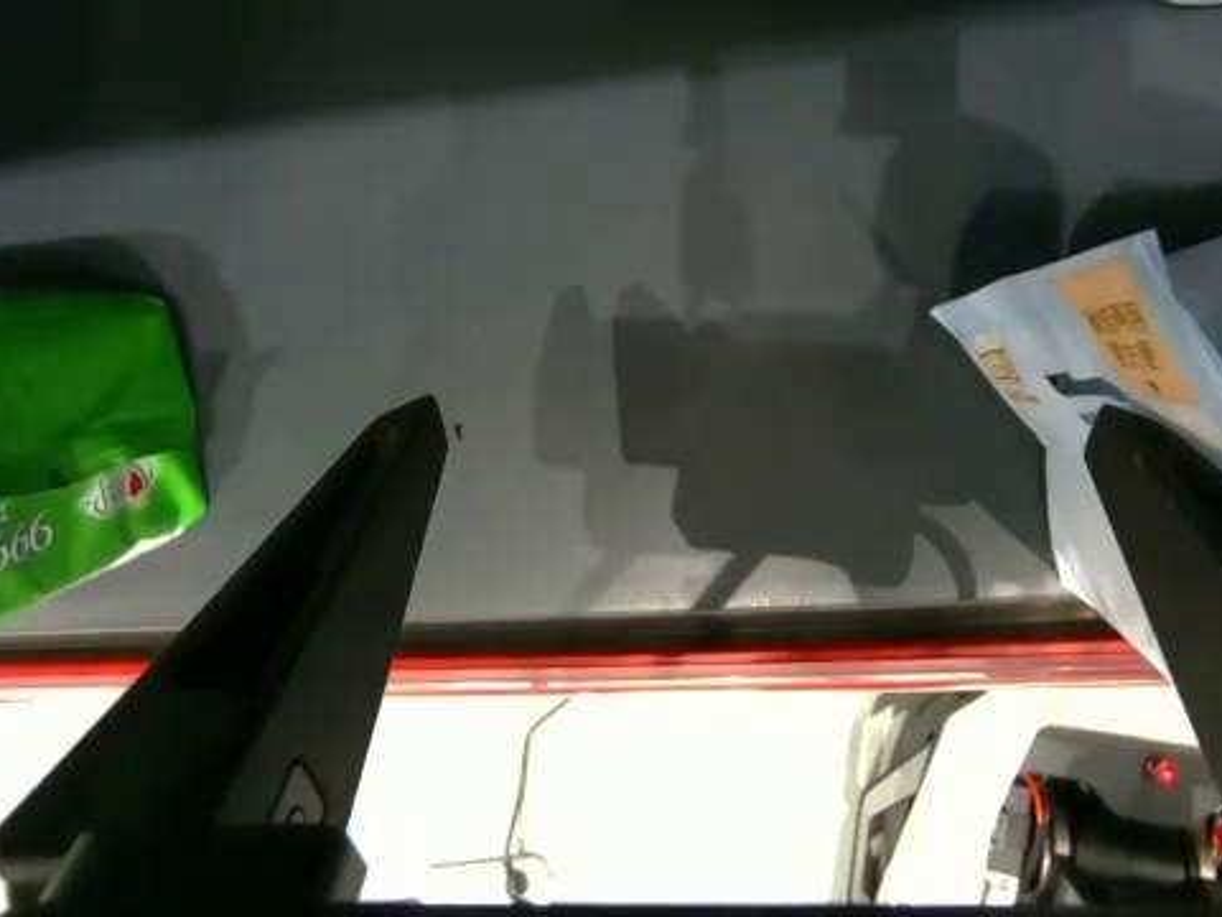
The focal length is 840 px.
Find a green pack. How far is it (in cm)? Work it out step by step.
Position in the image: (44, 403)
Edge pixels: (50, 296), (50, 594)
Apparent size = 594 - 296 = 298 px
True size ≈ 6.7 cm
Depth = focal length × true size / apparent size = 840 × 6.7 / 298 = 18.9 cm
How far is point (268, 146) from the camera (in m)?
0.217
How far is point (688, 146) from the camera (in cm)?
20.2
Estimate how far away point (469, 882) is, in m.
1.216
